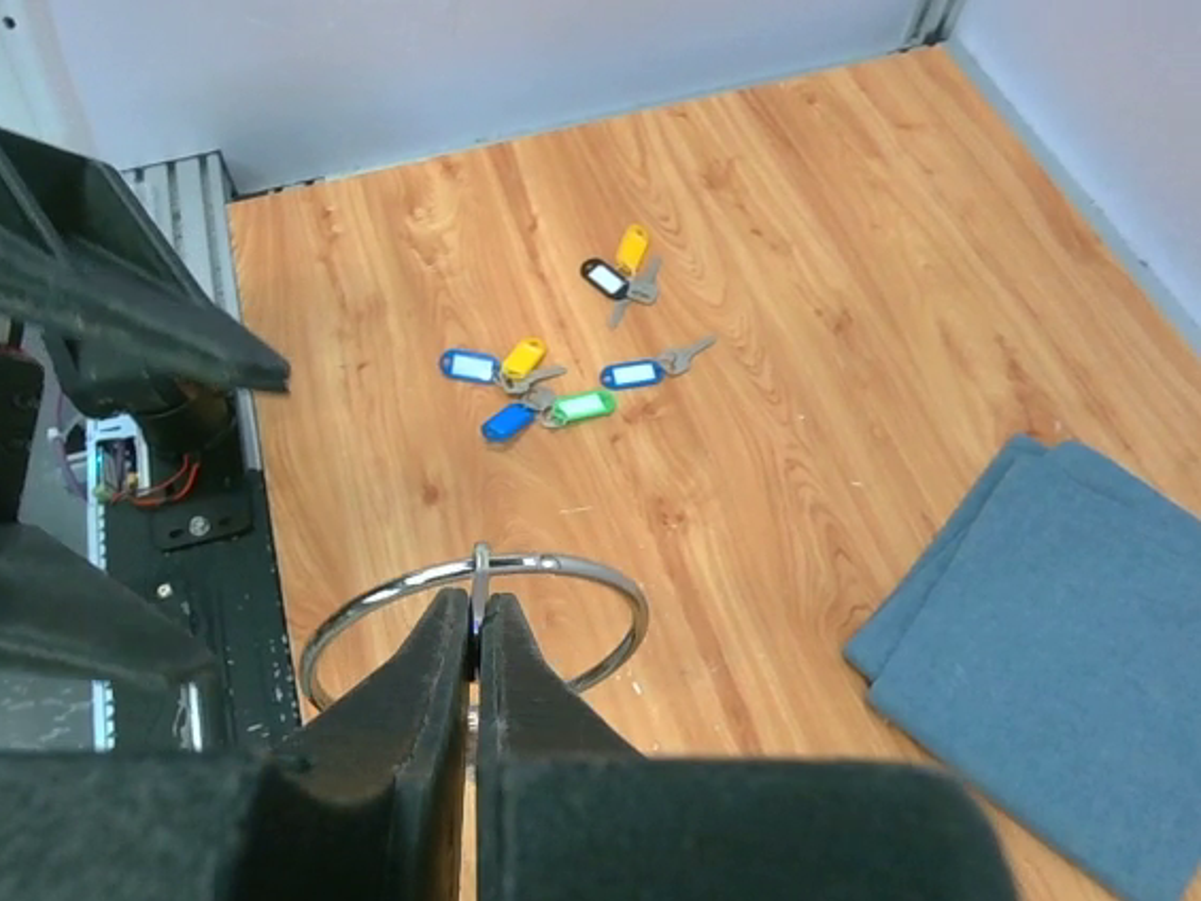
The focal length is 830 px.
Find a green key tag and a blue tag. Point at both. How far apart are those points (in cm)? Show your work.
Green key tag: at (574, 409), depth ≈ 62.0 cm
Blue tag: at (513, 419), depth ≈ 61.4 cm
Difference across the image ≈ 4.7 cm
Depth difference = 62.0 - 61.4 = 0.6 cm
Straight-line distance = √(difference across the image² + depth difference²) = √(4.7² + 0.6²) = 4.7 cm
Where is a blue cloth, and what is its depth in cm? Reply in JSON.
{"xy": [1034, 653], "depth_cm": 51.1}
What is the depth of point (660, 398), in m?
0.63
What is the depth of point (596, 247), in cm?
70.3
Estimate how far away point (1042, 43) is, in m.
0.73
